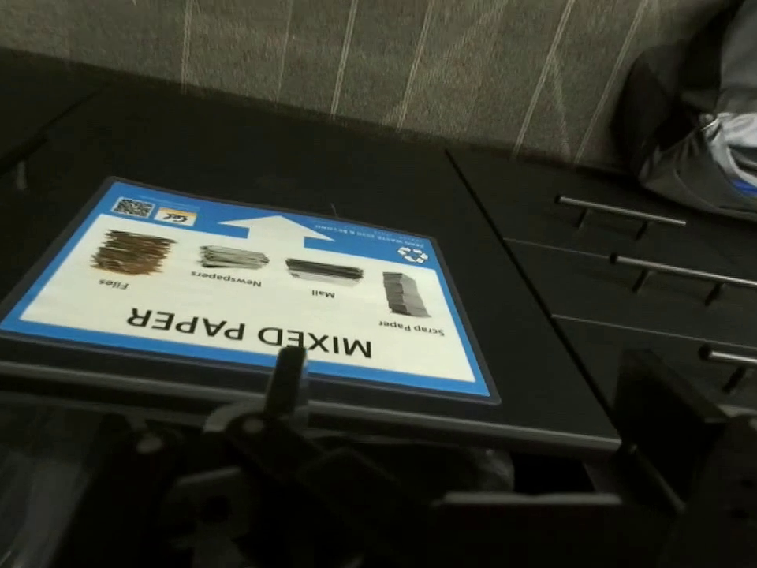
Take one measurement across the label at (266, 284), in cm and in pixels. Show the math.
True size ~ 28.3 cm
Edge pixels: (52, 255), (460, 312)
Size in pixels = sqrt((460 - 52)**2 + (312 - 255)**2) = 412 px
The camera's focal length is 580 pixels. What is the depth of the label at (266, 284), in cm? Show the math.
Distance from the camera = focal length * true size / size in pixels = 580 * 28.3 / 412 = 39.8 cm
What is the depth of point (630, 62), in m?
0.91
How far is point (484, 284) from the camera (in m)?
0.48
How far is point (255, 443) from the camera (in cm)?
10.6
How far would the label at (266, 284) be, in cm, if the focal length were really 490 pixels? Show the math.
Distance from the camera = focal length * true size / size in pixels = 490 * 28.3 / 412 = 33.7 cm
